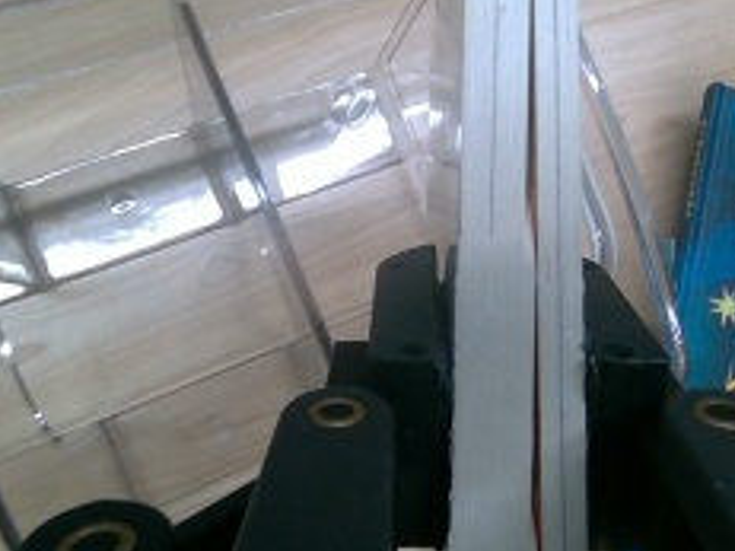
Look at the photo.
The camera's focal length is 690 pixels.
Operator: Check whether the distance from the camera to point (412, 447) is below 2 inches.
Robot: No.
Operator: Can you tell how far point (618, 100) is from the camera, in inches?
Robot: 12.9 inches.
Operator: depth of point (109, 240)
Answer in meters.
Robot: 0.283 meters.
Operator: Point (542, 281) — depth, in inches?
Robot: 3.3 inches.
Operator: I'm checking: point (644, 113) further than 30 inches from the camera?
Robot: No.
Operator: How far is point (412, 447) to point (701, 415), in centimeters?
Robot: 3.3 centimeters.
